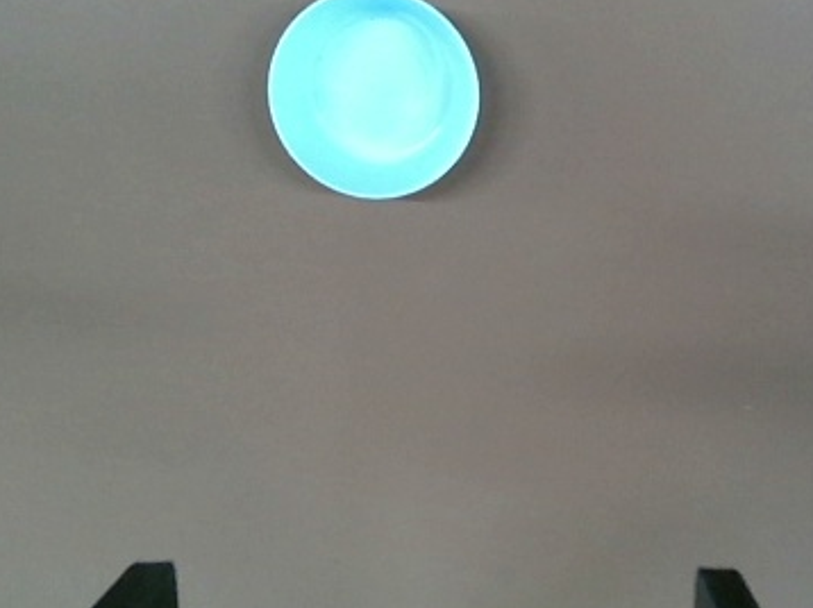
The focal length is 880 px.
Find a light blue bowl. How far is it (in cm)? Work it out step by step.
Position in the image: (373, 73)
Edges: (269, 93), (478, 93)
Size in pixels = 478 − 269 = 209 px
Physical size ≈ 12.0 cm
Distance from the camera = focal length × physical size / size in pixels = 880 × 12.0 / 209 = 50.5 cm
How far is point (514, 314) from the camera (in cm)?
58.6
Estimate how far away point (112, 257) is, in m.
0.57
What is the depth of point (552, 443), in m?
0.61
